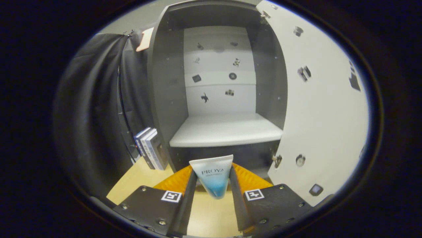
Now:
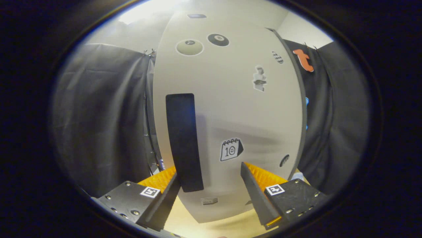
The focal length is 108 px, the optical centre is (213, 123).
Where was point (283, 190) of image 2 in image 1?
on the gripper
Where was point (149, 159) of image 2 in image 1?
[126, 140]
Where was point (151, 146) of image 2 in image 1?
[126, 125]
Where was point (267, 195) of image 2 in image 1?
on the gripper
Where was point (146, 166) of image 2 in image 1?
[124, 149]
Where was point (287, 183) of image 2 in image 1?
on the gripper
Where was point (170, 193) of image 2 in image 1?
on the gripper
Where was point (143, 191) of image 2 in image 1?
on the gripper
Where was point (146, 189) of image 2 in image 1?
on the gripper
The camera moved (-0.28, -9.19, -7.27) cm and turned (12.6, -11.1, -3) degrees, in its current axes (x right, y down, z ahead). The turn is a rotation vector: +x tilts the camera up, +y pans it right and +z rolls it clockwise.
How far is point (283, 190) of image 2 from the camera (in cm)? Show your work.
In image 1: it moves with the camera, so can't triangulate
Depth by eye ≈ 6.2 cm
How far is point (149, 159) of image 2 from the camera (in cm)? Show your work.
In image 1: (126, 140)
Lens distortion: too large to triangulate
Depth by eye ≈ 78.1 cm
